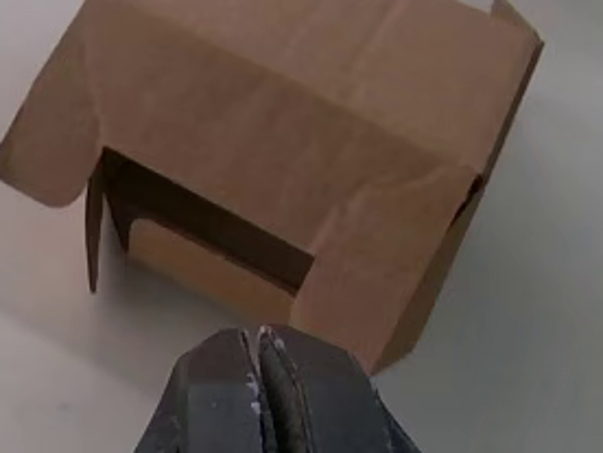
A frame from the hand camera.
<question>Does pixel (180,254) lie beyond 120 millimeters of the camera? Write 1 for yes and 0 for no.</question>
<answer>1</answer>
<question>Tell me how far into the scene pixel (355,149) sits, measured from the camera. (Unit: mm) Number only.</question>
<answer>206</answer>
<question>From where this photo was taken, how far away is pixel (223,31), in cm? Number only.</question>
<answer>21.2</answer>
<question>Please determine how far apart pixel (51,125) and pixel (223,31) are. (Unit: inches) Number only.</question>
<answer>1.9</answer>
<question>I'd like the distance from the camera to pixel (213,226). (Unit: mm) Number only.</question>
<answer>218</answer>
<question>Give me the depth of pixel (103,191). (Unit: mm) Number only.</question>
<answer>218</answer>
